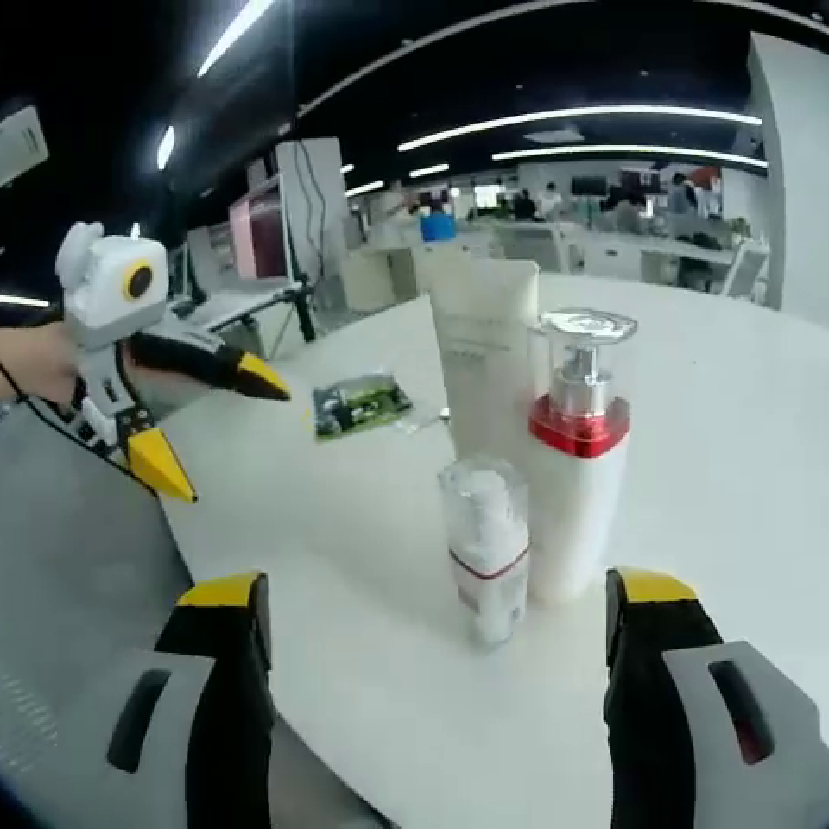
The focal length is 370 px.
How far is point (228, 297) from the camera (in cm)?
78.0
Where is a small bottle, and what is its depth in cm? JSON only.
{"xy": [484, 491], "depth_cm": 12.7}
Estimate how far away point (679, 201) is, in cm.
301.3
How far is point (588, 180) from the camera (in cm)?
402.7
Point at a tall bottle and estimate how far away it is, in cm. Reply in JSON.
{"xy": [579, 415], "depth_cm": 13.4}
